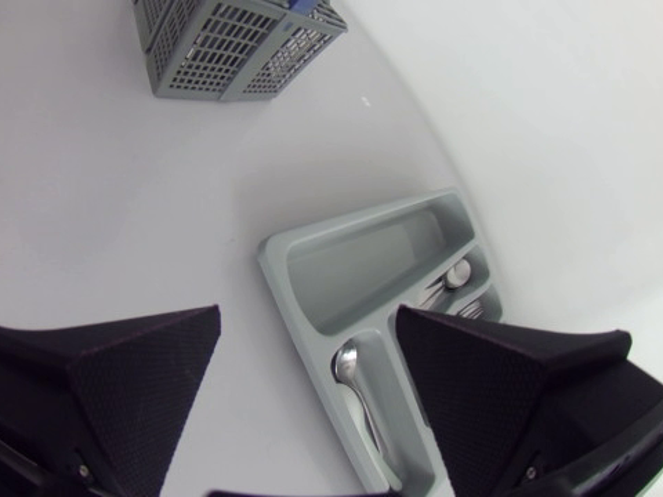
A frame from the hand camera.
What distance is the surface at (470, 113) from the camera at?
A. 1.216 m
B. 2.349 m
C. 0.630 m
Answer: C.
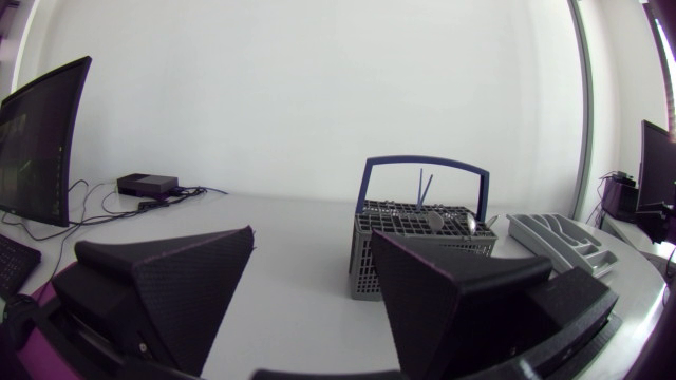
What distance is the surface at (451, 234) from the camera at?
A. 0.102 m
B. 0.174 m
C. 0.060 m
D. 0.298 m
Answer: D.
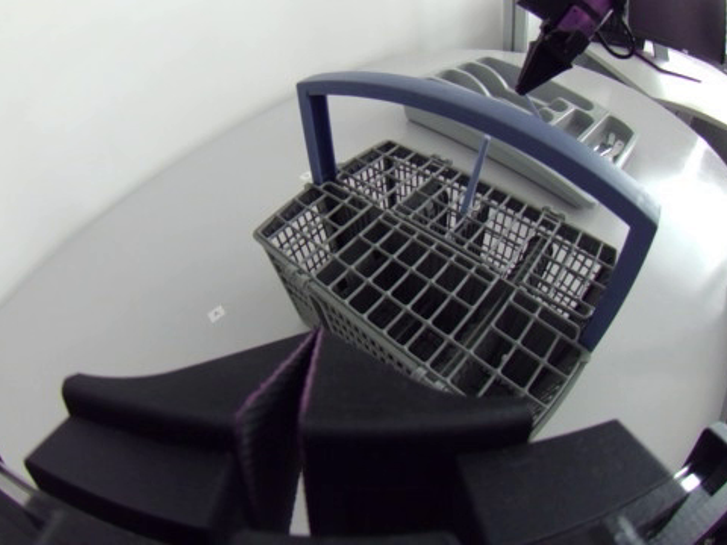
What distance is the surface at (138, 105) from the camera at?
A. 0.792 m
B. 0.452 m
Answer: B.
